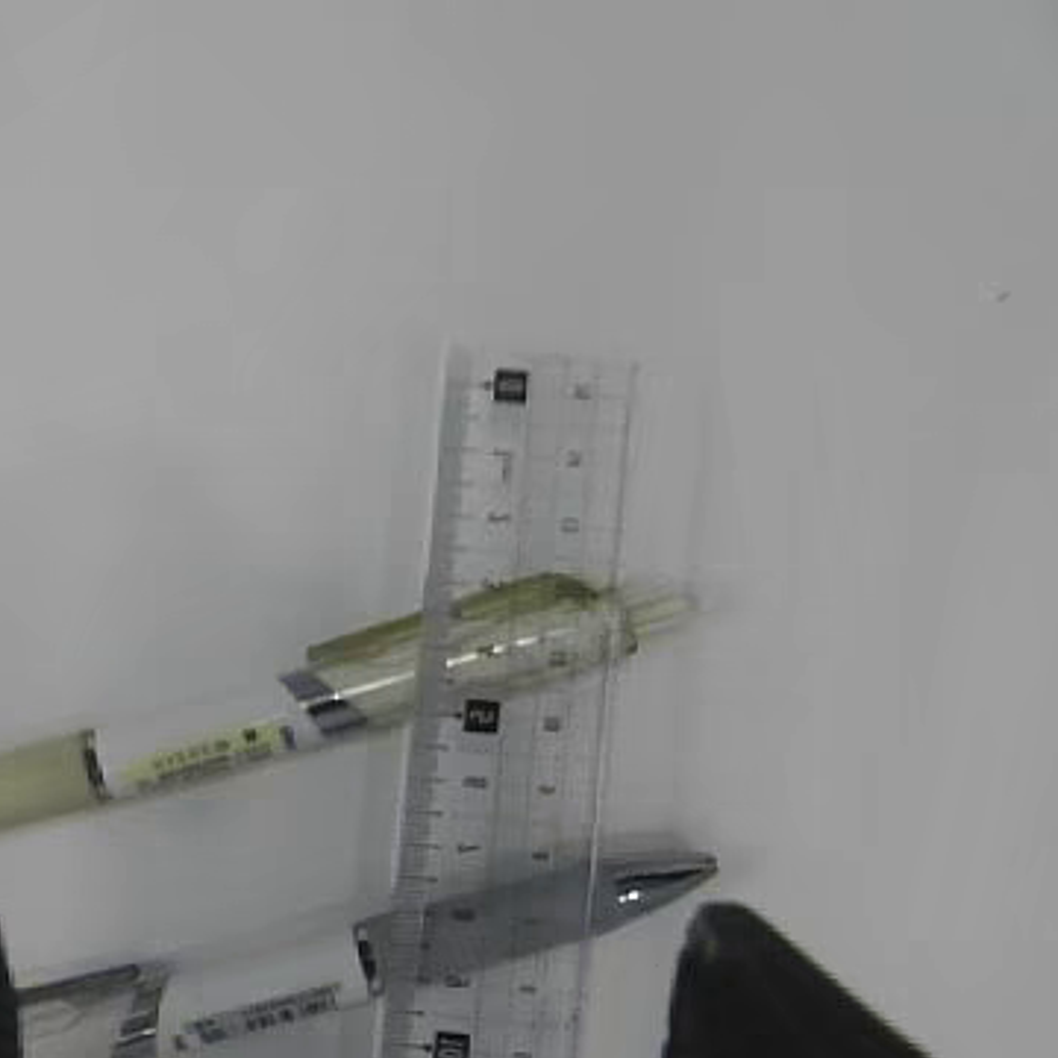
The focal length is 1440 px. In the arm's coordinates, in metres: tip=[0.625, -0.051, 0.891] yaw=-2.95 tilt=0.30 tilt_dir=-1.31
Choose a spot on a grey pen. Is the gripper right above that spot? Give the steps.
Grey pen: pixel (374, 953)
Spot straight below the gripper: (338, 733)
Offset right in the picture: about 0.005 m
Offset up in the picture: about -0.034 m
Picture right, in the arm's axes = (cos(yaw), sin(yaw)) = (cos(-2.95), sin(-2.95)) = (-0.982, -0.190)
Picture up, in the arm's axes = (-sin(yaw), cos(yaw)) = (0.190, -0.982)
Move = offset right * picture right + offset up * picture up = 0.005 * (-0.982, -0.190) + (-0.034) * (0.190, -0.982) = (-0.011, 0.032) m
New position = tip + move = (0.625, -0.051) + (-0.011, 0.032) = (0.614, -0.019) m
Length of the move = sqrt((-0.011)^2 + 0.032^2) = 0.034 m
Lined up (within 0.02 m)? 0.034 >= 0.02, so no
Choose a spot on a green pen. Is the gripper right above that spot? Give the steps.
Green pen: pixel (213, 736)
Spot straight below the gripper: (338, 733)
Offset right in the picture: about -0.019 m
Offset up in the picture: about 0.000 m
Picture right, in the arm's axes = (cos(yaw), sin(yaw)) = (cos(-2.95), sin(-2.95)) = (-0.982, -0.190)
Picture up, in the arm's axes = (-sin(yaw), cos(yaw)) = (0.190, -0.982)
Move = offset right * picture right + offset up * picture up = -0.019 * (-0.982, -0.190) + 0.000 * (0.190, -0.982) = (0.019, 0.004) m
New position = tip + move = (0.625, -0.051) + (0.019, 0.004) = (0.644, -0.047) m
Length of the move = sqrt(0.019^2 + 0.004^2) = 0.019 m
Lined up (within 0.02 m)? 0.019 < 0.02, so yes
